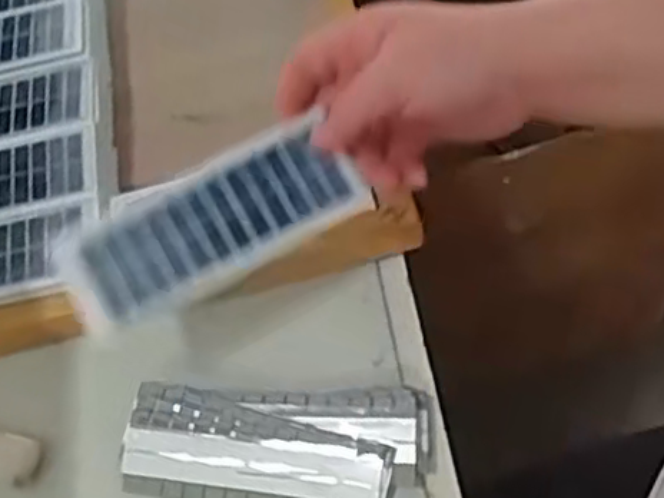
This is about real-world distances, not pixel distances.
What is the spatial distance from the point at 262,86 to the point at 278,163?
0.136 m

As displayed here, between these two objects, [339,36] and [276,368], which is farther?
[276,368]

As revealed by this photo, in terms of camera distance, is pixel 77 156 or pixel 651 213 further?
pixel 651 213

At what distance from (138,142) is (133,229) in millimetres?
162

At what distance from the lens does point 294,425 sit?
42.6 cm

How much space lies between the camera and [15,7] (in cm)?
57.1

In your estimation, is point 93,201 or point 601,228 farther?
point 601,228

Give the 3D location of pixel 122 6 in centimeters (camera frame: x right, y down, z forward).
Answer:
(-14.5, -16.8, 61.8)

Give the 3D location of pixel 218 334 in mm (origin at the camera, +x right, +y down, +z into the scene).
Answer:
(-60, 45, 470)

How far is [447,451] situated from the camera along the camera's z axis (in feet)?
1.408

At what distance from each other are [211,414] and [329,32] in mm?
191

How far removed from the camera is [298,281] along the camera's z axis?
485 mm

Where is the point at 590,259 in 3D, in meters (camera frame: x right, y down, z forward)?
(0.279, 0.012, 0.968)

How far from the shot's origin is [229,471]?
426 mm

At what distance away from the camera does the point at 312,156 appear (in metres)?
0.429

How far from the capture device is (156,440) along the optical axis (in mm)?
433

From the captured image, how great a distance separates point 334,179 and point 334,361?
0.097 metres

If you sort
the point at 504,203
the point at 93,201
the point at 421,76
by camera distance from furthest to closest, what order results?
the point at 504,203, the point at 93,201, the point at 421,76

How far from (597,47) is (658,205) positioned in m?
0.620

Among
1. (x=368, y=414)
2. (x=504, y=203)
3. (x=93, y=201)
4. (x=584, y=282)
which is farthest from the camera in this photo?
(x=584, y=282)

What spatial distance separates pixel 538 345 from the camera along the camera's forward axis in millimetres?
1002

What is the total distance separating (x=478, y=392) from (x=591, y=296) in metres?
0.164

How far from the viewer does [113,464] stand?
17.27 inches
